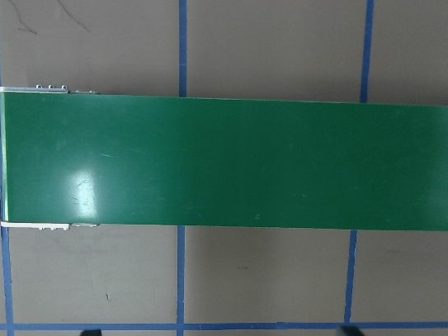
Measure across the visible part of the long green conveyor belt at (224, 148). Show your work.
Physical size ≈ 14.6 cm
Endpoints: (223, 225), (225, 99)
Apparent size = √((225 - 223)² + (225 - 99)²) = 126 px
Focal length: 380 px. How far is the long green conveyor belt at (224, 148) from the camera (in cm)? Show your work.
Depth = focal length · physical size / apparent size = 380 · 14.6 / 126 = 44.0 cm
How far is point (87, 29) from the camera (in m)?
0.490
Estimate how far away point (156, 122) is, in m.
0.438
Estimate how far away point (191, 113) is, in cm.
43.8
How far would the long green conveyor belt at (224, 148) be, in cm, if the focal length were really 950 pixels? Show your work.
Depth = focal length · physical size / apparent size = 950 · 14.6 / 126 = 110.1 cm
